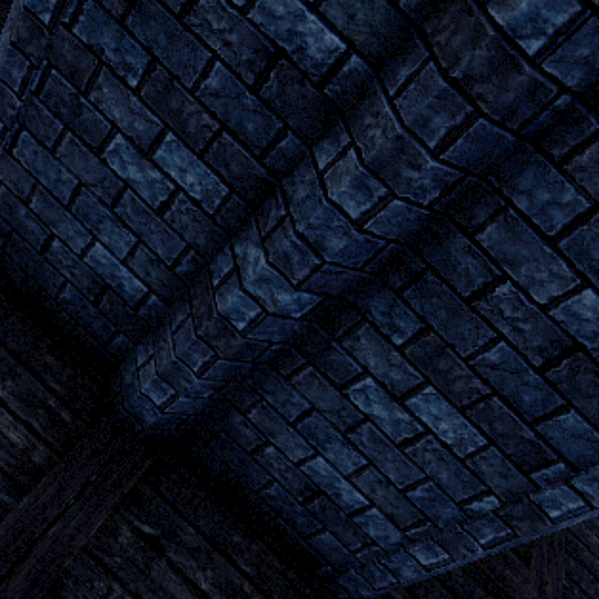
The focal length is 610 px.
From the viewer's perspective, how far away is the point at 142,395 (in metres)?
3.03

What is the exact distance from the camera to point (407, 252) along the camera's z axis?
2.32 metres

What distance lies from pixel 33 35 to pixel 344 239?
1.58 m

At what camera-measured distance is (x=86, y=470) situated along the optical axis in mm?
2956

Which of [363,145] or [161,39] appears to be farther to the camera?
[161,39]

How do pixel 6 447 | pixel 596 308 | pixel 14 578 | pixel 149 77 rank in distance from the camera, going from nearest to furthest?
1. pixel 596 308
2. pixel 149 77
3. pixel 14 578
4. pixel 6 447

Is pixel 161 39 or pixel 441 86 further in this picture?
pixel 161 39

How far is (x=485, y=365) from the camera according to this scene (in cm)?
243

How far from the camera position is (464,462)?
2.71 meters

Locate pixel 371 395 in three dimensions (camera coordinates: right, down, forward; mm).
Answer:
(309, 418, 2725)

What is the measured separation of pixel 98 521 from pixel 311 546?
3.86 feet

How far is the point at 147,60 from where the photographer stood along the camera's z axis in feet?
7.62

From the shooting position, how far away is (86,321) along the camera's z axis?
3.21m

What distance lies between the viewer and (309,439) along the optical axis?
3.00 m

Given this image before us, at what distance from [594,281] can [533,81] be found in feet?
2.48

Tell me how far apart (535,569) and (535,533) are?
2.23m

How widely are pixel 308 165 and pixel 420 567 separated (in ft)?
6.93

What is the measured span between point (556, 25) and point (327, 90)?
771 mm

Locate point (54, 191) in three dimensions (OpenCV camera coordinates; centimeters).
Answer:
(-117, -52, 285)

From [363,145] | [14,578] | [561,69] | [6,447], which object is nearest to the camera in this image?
[561,69]

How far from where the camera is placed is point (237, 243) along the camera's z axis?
8.32 feet

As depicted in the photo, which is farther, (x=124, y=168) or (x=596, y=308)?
(x=124, y=168)

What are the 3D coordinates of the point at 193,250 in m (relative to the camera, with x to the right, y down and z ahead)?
(-0.48, -0.22, 2.70)
